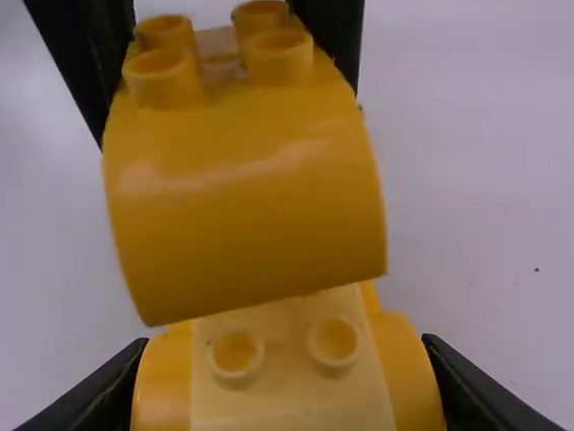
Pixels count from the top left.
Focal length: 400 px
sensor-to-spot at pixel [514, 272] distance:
0.124 m
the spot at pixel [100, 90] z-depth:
0.061 m
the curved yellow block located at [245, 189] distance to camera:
0.050 m
